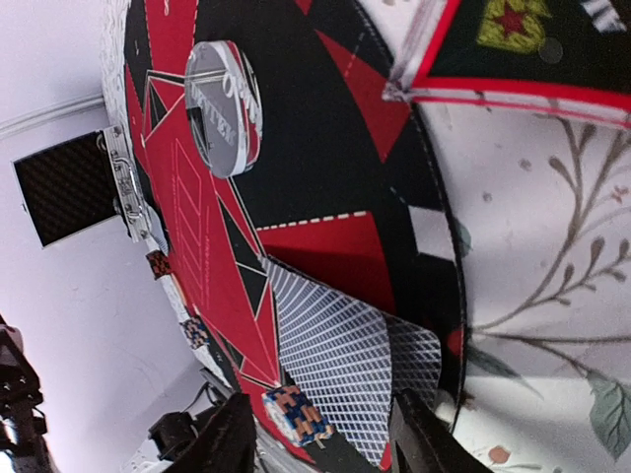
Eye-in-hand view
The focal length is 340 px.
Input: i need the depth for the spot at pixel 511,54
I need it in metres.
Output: 0.045 m.
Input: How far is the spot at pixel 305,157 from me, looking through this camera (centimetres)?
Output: 10.3 cm.
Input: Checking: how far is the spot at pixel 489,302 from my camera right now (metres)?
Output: 0.070 m.
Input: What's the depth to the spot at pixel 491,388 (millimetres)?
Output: 76 mm.
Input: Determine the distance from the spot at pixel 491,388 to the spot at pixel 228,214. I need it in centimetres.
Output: 14.7 cm.
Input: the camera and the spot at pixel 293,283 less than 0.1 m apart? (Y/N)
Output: N.
